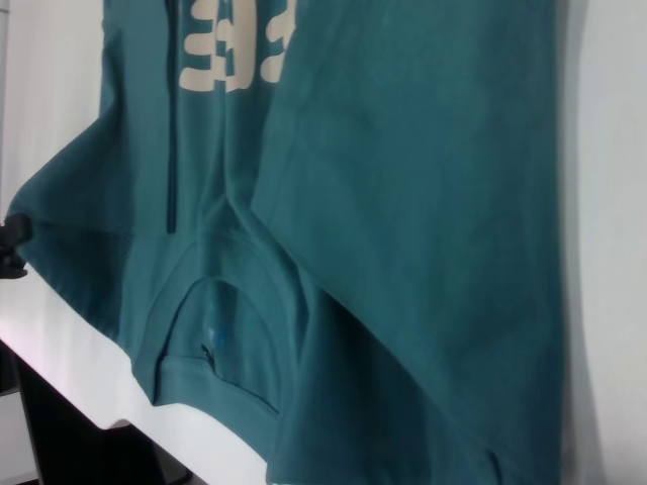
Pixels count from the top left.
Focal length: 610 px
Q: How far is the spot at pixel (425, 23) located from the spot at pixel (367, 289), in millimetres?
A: 104
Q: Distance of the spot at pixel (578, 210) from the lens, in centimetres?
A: 19.6
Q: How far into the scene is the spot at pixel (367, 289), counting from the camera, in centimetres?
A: 24.4
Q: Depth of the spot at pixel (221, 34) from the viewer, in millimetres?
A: 349
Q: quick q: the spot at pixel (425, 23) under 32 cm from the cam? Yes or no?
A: yes
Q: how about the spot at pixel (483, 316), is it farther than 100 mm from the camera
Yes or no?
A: yes
